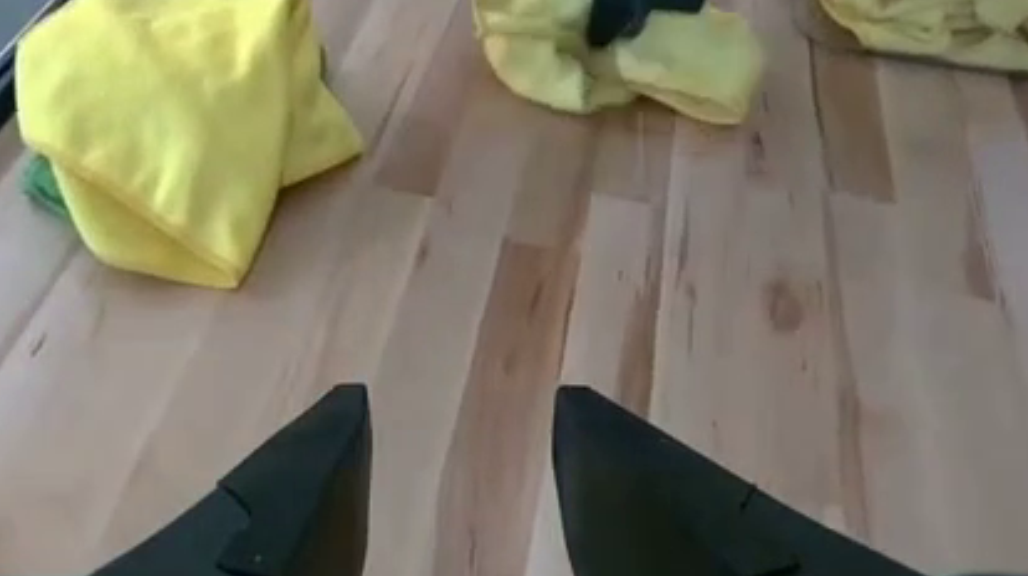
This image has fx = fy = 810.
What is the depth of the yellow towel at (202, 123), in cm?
45.5
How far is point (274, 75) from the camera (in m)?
0.440
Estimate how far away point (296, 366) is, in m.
0.399
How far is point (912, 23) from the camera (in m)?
0.543
